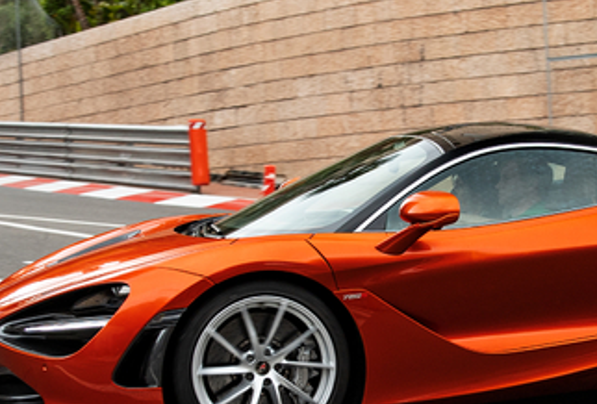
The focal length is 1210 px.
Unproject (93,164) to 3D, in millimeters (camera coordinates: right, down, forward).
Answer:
(-3324, -614, 20084)

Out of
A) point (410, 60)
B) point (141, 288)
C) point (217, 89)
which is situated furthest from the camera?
point (217, 89)

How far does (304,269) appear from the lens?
4.39 m

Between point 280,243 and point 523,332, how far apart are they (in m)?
0.99

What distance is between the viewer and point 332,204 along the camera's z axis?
191 inches

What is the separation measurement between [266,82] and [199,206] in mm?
4145

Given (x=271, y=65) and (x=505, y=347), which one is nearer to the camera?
(x=505, y=347)

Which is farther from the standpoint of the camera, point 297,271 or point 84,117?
point 84,117

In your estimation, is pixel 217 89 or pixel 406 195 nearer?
pixel 406 195

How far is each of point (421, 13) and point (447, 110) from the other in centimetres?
145

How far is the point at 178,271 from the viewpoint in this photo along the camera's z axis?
4345 millimetres

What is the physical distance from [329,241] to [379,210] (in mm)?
278

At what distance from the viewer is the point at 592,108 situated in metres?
15.2

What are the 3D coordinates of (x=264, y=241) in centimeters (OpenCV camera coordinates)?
(-13, 15, 450)

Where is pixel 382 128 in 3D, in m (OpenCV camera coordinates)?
(1.20, -1.04, 17.25)

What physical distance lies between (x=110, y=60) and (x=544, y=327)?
19.3 metres

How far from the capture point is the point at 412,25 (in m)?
17.0

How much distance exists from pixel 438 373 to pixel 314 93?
1391 cm

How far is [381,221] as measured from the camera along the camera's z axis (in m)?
4.64

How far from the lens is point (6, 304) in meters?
4.52

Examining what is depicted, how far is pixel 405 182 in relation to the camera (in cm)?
478

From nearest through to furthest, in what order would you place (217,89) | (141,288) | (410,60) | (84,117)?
(141,288) < (410,60) < (217,89) < (84,117)

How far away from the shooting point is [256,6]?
1932 centimetres
